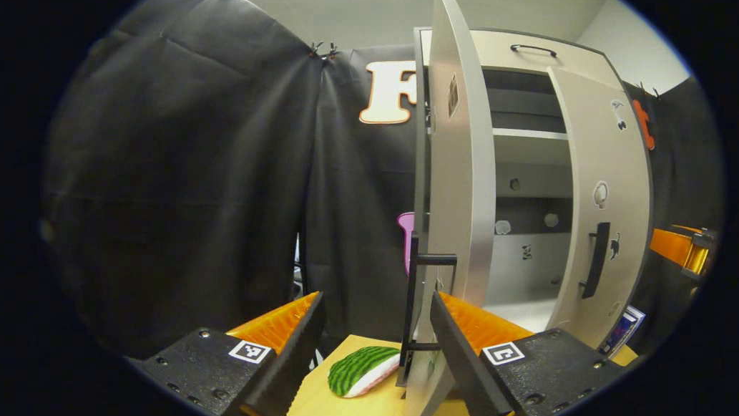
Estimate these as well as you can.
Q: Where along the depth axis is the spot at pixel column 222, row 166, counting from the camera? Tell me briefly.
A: Looks like 419 mm.
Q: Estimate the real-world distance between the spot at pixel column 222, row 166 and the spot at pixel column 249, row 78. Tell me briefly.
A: It's about 270 mm.
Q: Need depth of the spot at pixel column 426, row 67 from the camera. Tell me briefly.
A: Looks like 344 mm.
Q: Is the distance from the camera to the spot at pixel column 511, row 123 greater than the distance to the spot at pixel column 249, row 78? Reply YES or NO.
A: YES
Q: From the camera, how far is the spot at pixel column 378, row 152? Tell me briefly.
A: It's about 684 mm away.
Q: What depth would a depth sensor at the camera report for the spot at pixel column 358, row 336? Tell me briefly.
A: Somewhere near 765 mm.
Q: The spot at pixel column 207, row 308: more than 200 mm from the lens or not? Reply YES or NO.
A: YES
